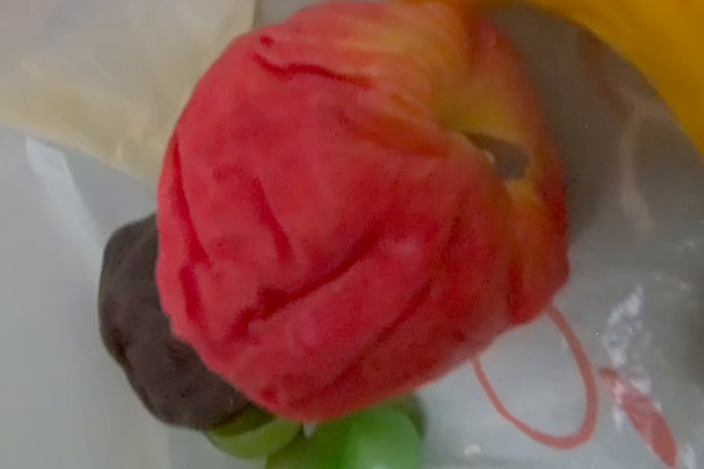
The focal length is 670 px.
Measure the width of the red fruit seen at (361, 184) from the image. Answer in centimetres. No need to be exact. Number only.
7

